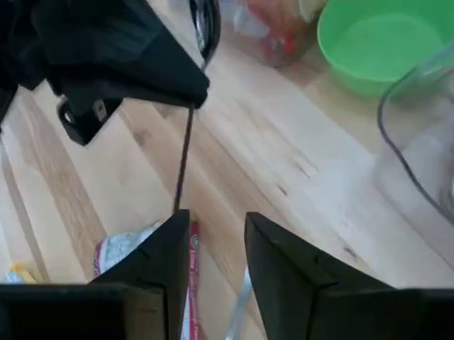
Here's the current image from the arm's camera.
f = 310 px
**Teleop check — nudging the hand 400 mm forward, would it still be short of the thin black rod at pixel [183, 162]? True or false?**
False

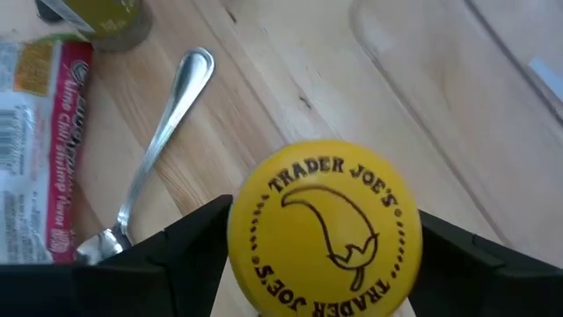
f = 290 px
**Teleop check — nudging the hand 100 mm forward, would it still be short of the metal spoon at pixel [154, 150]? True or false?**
False

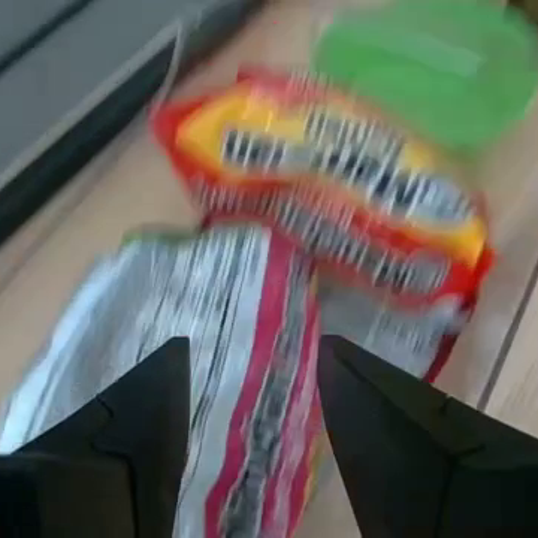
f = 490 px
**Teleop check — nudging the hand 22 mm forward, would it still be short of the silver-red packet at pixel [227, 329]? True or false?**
True

